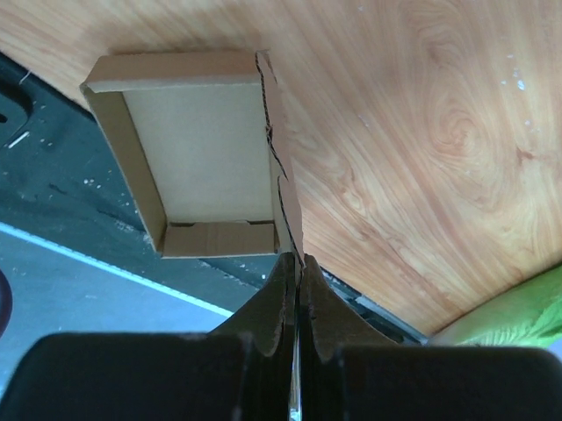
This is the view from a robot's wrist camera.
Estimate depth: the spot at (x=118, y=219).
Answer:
approx. 28.3 centimetres
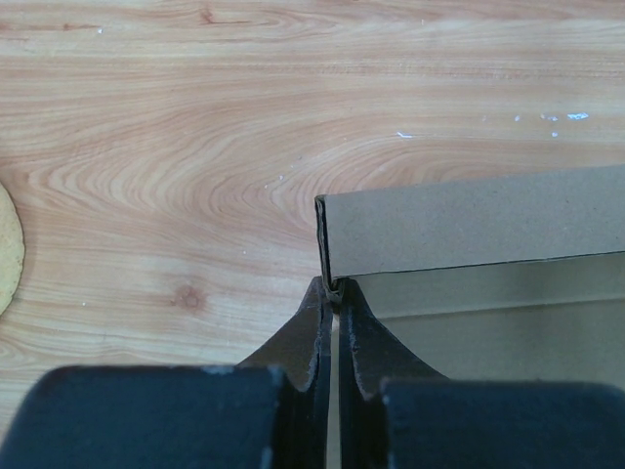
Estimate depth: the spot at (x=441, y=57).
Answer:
approx. 19.8 centimetres
